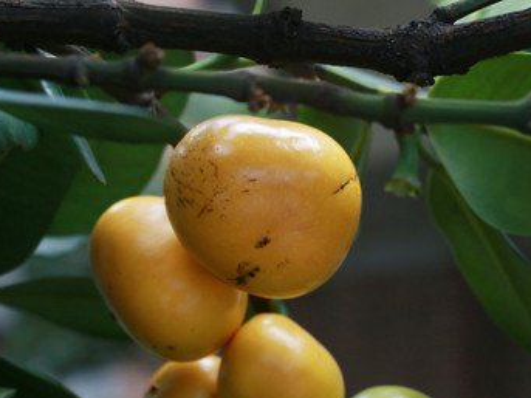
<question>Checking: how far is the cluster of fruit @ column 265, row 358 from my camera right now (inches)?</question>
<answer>13.5 in.</answer>
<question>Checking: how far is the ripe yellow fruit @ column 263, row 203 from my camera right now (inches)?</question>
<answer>11.7 in.</answer>
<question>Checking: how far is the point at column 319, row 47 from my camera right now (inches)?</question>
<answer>12.0 in.</answer>
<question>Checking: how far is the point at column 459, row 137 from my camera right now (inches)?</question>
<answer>13.9 in.</answer>
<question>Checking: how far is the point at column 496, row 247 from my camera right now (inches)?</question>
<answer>15.7 in.</answer>
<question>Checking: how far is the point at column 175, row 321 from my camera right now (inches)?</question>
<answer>13.0 in.</answer>
